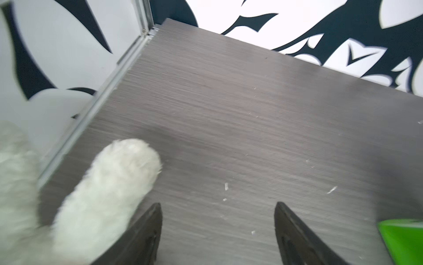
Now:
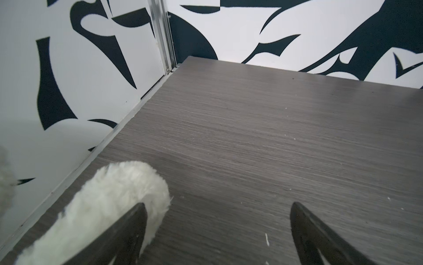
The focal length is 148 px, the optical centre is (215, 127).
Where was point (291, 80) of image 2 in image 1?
[264, 59]
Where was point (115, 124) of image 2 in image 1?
[94, 92]
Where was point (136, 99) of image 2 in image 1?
[113, 64]
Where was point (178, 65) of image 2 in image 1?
[156, 26]
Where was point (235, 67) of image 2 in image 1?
[214, 39]
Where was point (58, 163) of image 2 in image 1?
[46, 130]
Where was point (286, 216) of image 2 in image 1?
[240, 172]
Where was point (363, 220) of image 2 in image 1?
[287, 174]
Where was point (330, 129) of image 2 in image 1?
[284, 109]
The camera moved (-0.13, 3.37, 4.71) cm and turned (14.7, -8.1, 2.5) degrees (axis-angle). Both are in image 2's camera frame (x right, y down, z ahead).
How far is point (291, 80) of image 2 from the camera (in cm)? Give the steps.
Same point in image 1: (264, 59)
Lens distortion: small, but non-square pixels can throw off triangulation
Depth ≈ 37.0 cm
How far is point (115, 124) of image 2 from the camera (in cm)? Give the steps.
Same point in image 1: (94, 92)
Lens distortion: small
Corrected for the turn = (94, 92) rotated by (-14.7, 8.1, -2.5) degrees = (127, 136)
Shift in x = 127 - 115 = 12 px
Pixels from centre = 127 - 215 = -88 px
Depth = (focal length · move right - pixels from centre · move ahead) / shift = (148 · (-0.13) - (-88) · 4.71) / 12 = (-19.24 - (-414.48)) / 12 = 395.24 / 12 = 32.9 cm
